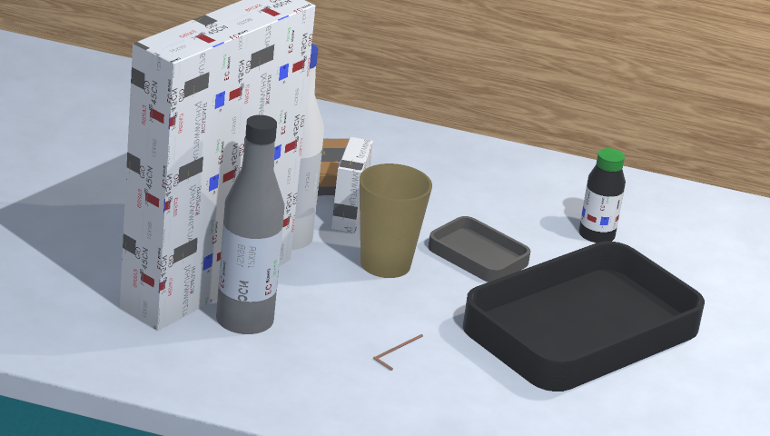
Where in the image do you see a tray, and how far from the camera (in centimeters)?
(478, 248), 236.2 centimeters

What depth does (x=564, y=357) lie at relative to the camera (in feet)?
7.202

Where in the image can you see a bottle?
[603, 197]

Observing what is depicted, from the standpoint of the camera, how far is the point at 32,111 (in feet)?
8.296

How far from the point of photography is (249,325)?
7.120ft

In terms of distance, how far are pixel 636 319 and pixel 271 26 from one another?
512 mm

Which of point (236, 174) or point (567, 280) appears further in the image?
point (567, 280)

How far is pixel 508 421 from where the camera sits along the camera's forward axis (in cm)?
209.3

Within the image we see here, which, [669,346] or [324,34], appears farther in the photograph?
[324,34]

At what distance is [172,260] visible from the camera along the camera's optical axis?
2135 millimetres

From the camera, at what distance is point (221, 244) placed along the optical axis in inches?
86.24

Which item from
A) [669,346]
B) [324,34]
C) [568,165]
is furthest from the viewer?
[324,34]

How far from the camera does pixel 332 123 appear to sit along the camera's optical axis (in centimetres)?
258.0

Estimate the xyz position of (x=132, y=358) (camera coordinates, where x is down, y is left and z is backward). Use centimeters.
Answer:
(14.0, 25.2, -211.8)

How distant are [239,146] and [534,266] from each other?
14.02 inches

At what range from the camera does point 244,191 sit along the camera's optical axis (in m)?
2.102

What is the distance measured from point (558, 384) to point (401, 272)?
246 millimetres

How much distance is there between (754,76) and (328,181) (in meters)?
0.632

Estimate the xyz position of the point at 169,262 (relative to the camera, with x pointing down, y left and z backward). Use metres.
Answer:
(0.045, 0.216, -2.132)
